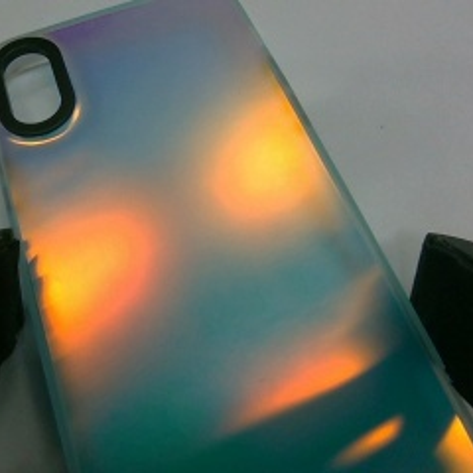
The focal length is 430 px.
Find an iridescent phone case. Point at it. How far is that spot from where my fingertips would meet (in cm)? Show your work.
Where the fingertips would meet: pixel (211, 265), depth ≈ 11.4 cm
Iridescent phone case: pixel (202, 267), depth ≈ 8.9 cm
Forward = object depth − fingertip depth = 8.9 − 11.4 = -2.5 cm
Right of the fingertips ≈ -0.4 cm
Down from the fingertips ≈ -0.1 cm
Distance = √(forward² + right² + down²) = √((-2.5)² + (-0.4)² + (-0.1)²) = 2.5 cm
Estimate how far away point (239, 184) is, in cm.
10.5
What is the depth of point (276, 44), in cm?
12.8
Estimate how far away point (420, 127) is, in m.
0.12
